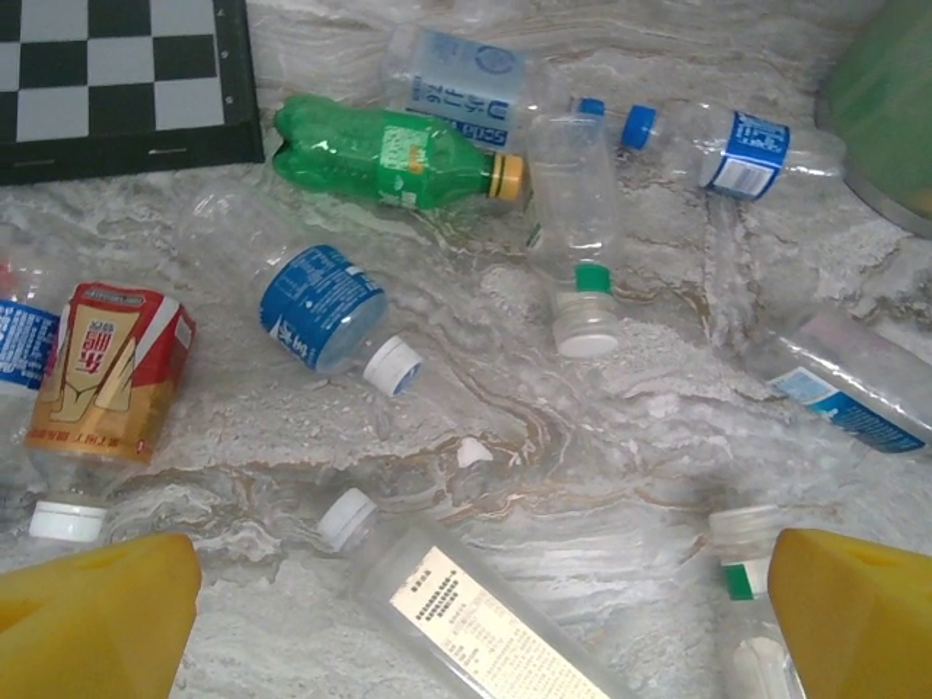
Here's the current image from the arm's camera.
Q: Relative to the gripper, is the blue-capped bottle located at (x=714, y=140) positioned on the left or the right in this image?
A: right
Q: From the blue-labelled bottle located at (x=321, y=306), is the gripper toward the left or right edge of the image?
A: right
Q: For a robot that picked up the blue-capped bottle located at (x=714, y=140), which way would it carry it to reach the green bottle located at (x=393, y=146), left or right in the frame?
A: left
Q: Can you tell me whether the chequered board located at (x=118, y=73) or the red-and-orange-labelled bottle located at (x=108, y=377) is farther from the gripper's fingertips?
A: the chequered board
